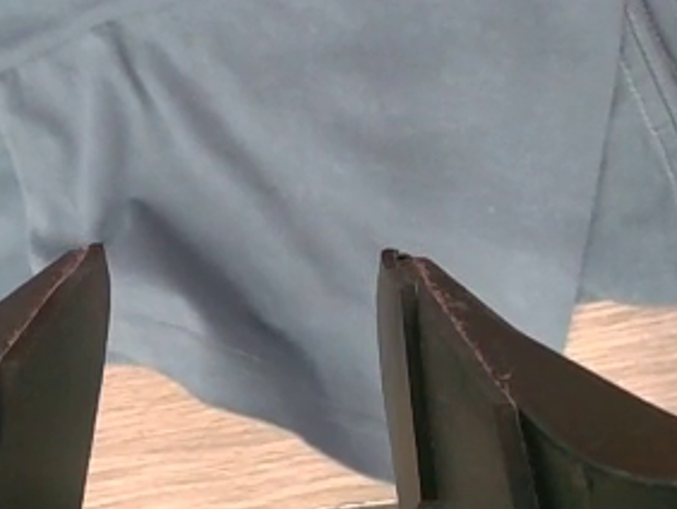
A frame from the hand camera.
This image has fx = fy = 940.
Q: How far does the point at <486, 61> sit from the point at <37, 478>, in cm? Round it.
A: 23 cm or so.
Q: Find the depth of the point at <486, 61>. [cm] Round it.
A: Looks like 30 cm.
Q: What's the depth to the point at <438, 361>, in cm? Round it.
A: I'd estimate 12 cm.
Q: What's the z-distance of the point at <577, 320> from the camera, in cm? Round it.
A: The camera is 31 cm from the point at <577, 320>.
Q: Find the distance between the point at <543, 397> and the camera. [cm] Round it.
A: 9 cm, roughly.
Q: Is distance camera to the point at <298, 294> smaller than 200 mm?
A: no
